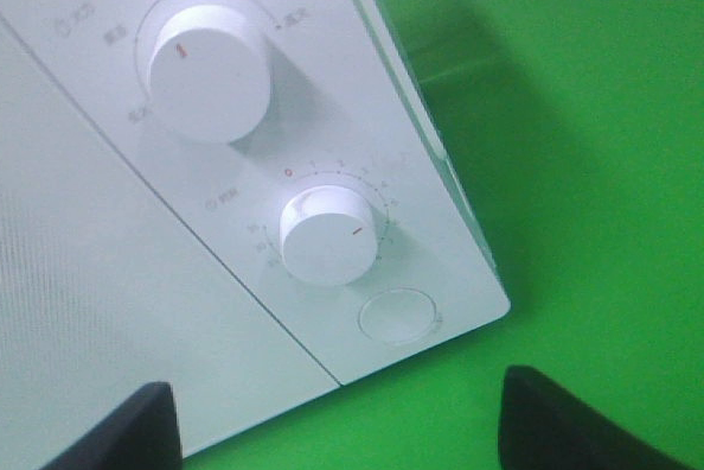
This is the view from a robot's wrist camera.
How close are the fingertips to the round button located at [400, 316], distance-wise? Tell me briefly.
From the end effector fingertips to the round button located at [400, 316] it is 15.1 cm.
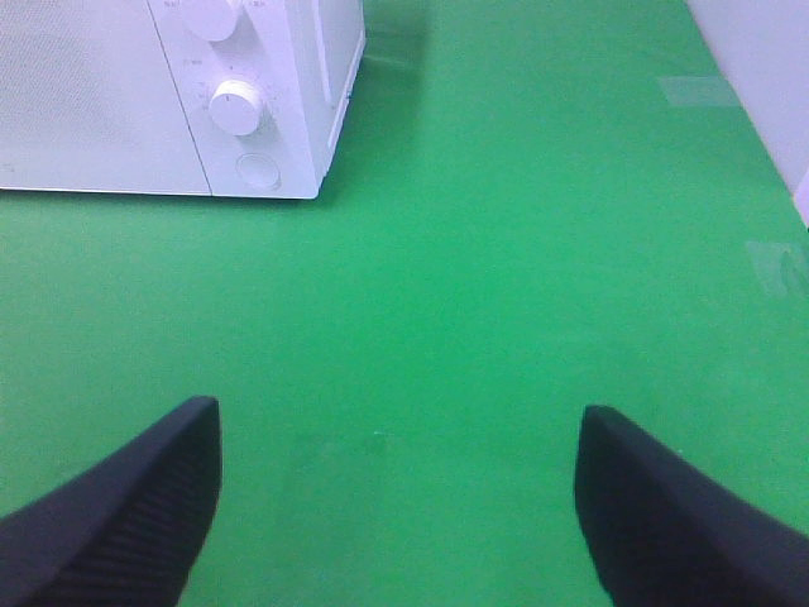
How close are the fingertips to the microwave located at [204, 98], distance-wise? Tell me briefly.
From the end effector fingertips to the microwave located at [204, 98] it is 40.9 cm.
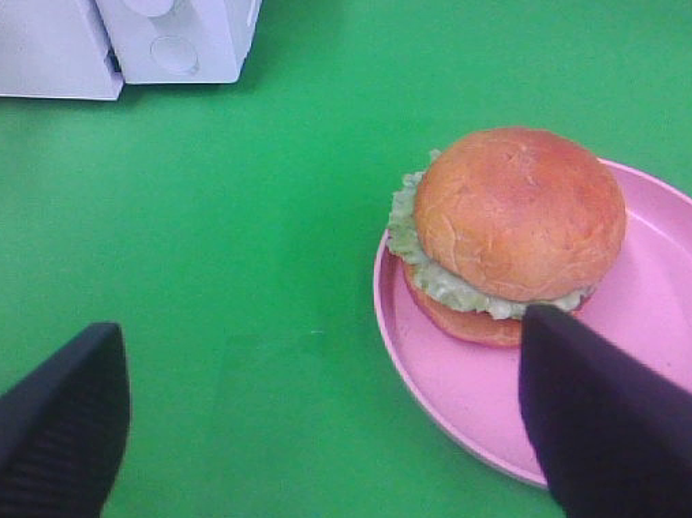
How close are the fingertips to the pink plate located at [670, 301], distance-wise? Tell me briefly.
From the end effector fingertips to the pink plate located at [670, 301] it is 34.3 cm.
